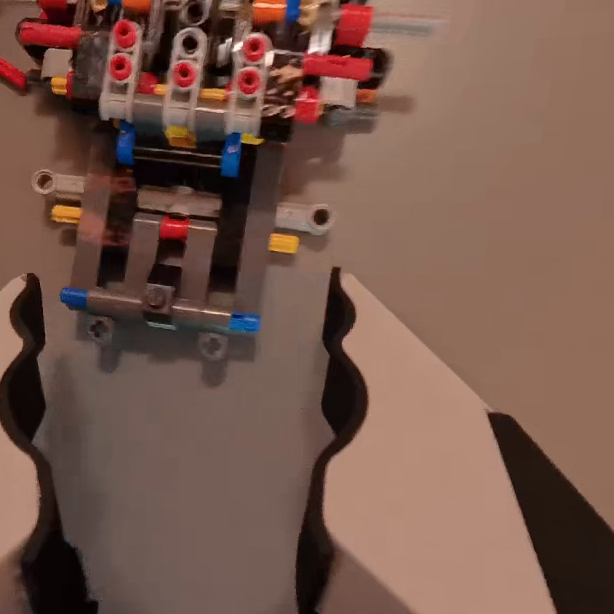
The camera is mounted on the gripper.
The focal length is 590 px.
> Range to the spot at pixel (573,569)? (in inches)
It's about 2.9 in away.
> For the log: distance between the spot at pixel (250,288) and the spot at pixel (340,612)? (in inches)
It comes to 4.1 in.
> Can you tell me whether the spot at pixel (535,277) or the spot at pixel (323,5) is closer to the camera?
I'd say the spot at pixel (323,5).
